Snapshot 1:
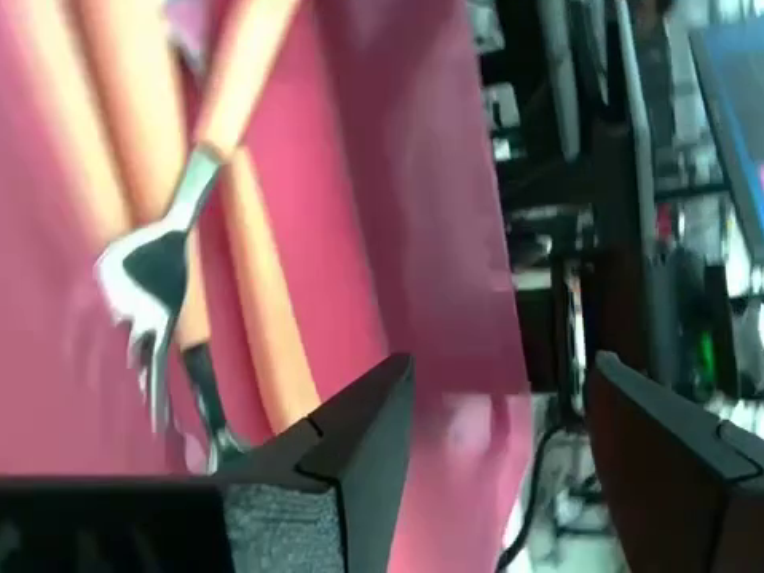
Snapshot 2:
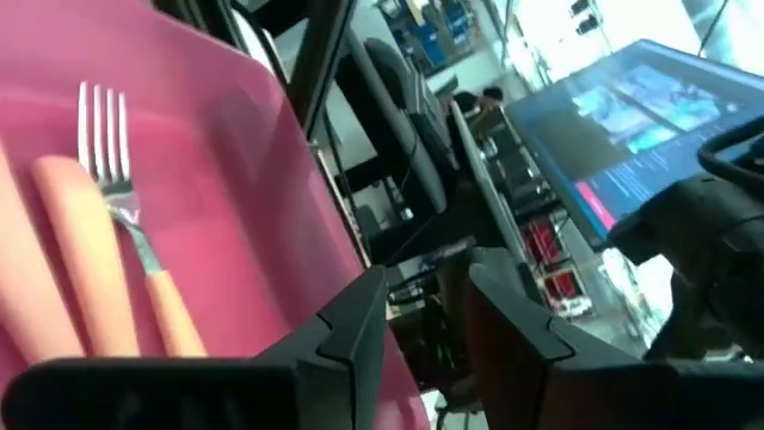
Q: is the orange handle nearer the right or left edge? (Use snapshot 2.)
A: Left.
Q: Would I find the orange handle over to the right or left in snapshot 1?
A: Left.
